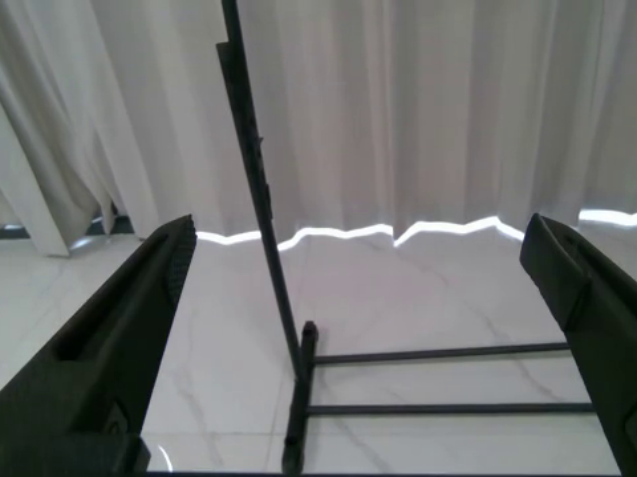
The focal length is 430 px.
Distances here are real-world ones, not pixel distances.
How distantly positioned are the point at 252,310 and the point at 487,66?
3.254 ft

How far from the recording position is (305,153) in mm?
1464

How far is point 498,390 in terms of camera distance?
0.935 m

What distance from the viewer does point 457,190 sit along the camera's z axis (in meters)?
1.465

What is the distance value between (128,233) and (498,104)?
1417 millimetres

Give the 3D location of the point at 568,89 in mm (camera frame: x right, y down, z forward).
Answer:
(734, -438, 1240)

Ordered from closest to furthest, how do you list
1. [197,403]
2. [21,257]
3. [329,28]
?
[197,403] → [329,28] → [21,257]

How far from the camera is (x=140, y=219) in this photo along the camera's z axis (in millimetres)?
1617

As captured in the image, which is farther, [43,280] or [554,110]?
[43,280]

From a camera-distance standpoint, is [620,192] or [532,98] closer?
[532,98]

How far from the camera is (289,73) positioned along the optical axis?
52.24 inches

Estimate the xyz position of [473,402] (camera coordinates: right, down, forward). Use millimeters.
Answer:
(335, 354, 918)

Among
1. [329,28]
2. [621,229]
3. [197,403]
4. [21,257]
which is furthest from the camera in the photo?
[21,257]

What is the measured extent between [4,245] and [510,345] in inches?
73.19

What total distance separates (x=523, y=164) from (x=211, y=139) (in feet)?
3.342

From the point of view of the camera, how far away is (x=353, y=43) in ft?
4.136

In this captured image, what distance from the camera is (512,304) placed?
3.842 feet

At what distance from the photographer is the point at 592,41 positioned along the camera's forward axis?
1.167 meters

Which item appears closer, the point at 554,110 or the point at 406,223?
the point at 554,110

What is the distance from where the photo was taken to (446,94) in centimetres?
130.5

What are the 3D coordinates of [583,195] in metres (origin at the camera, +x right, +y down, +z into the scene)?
(0.883, -0.143, 1.410)

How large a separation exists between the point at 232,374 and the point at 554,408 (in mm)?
721

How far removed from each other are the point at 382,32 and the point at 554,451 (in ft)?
3.670
